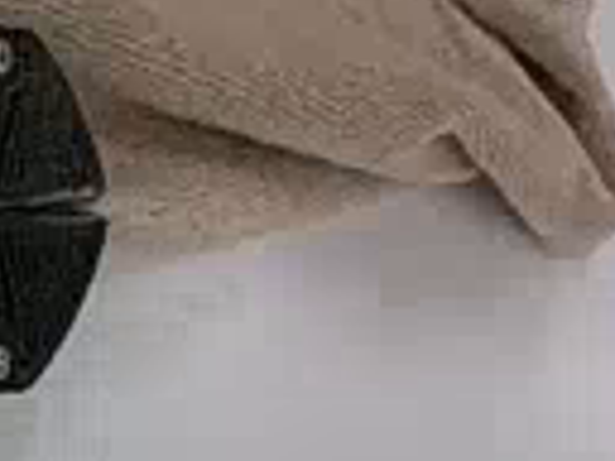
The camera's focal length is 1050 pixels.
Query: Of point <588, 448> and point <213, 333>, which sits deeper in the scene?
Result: point <588, 448>
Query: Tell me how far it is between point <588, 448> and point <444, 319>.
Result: 10.3 centimetres
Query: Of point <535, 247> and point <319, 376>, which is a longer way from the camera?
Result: point <535, 247>
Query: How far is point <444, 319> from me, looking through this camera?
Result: 36.2 centimetres
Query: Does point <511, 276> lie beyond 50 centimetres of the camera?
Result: no
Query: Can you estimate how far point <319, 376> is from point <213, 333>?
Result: 4.1 centimetres
